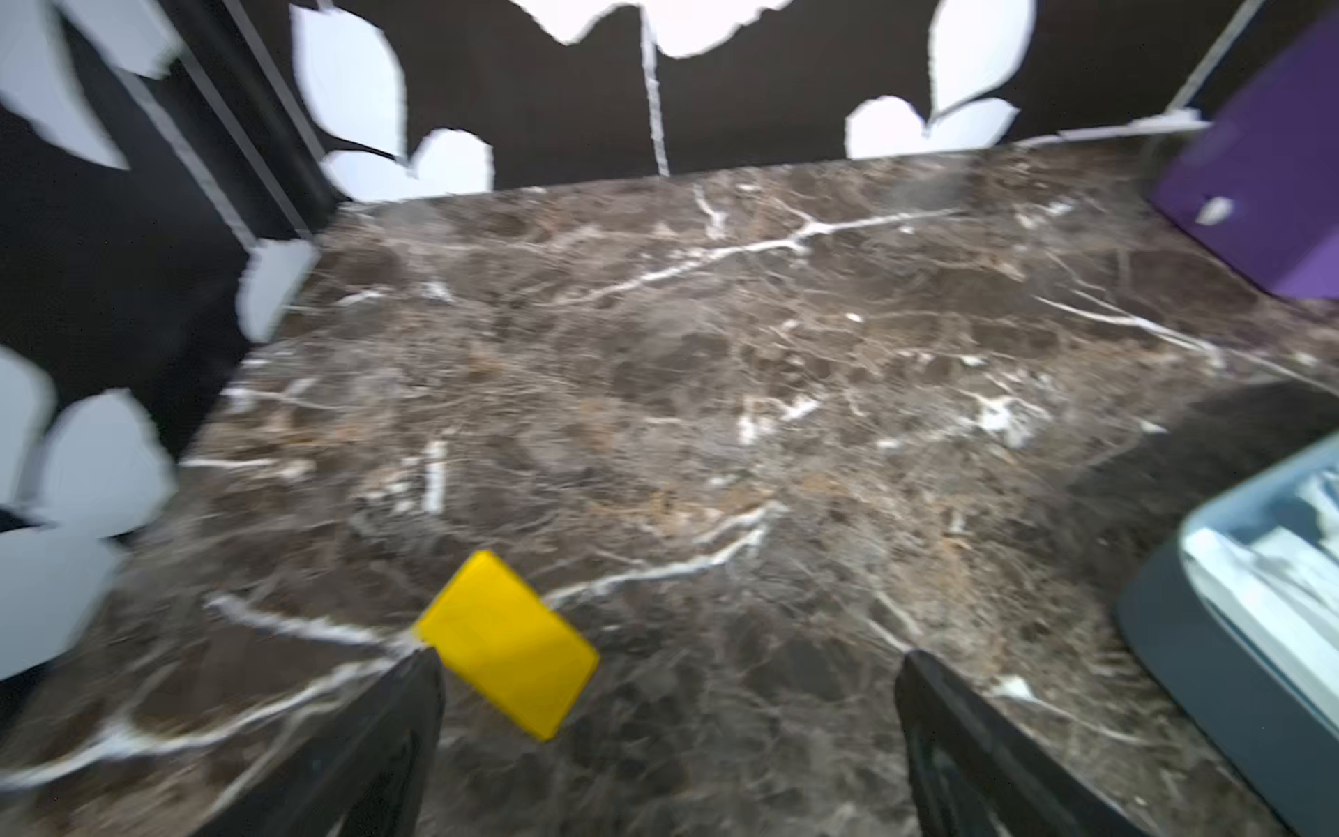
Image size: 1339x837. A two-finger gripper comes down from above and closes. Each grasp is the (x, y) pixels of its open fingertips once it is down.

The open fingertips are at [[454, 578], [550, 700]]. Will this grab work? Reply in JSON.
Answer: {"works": false, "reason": "slips"}

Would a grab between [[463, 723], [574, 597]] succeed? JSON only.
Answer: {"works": true}

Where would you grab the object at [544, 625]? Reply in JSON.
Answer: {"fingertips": [[463, 736], [570, 584]]}

